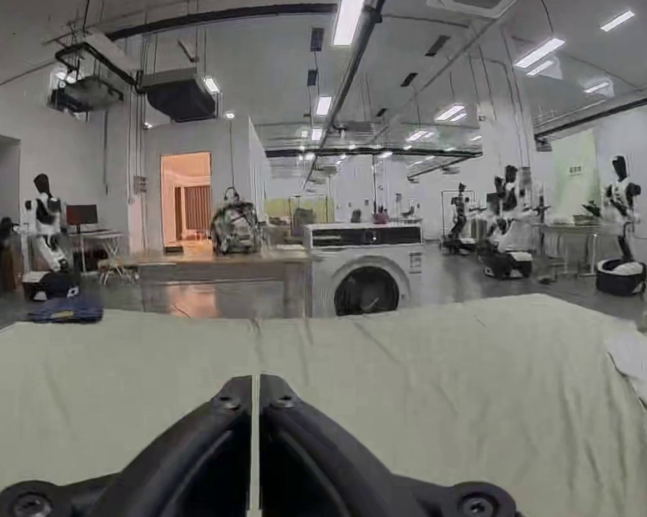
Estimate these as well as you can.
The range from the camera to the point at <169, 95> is 4.61 m.
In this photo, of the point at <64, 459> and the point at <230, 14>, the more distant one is the point at <230, 14>.
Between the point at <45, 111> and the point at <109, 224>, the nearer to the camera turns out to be the point at <45, 111>.
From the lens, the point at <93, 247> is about 4.43 m away.
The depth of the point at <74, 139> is 4.34 m.
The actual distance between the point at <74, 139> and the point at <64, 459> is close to 6.39 m.
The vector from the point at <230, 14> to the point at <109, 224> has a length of 4.42 m.
